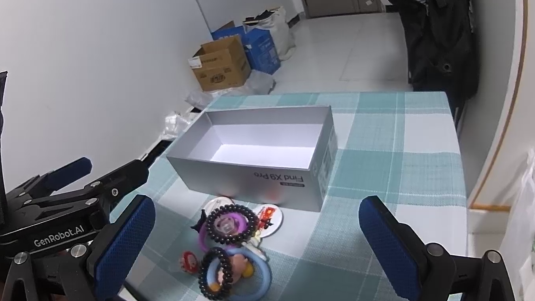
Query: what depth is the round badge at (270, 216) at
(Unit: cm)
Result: Seen from the camera, the round badge at (270, 216) lies at a depth of 23.2 cm.
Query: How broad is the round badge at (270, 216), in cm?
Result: The estimated width of the round badge at (270, 216) is 2.4 cm.
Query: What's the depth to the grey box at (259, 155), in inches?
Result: Measured from the camera, the grey box at (259, 155) is 12.8 in away.
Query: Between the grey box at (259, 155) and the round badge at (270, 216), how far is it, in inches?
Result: Straight-line distance, the round badge at (270, 216) to the grey box at (259, 155): 4.2 in.
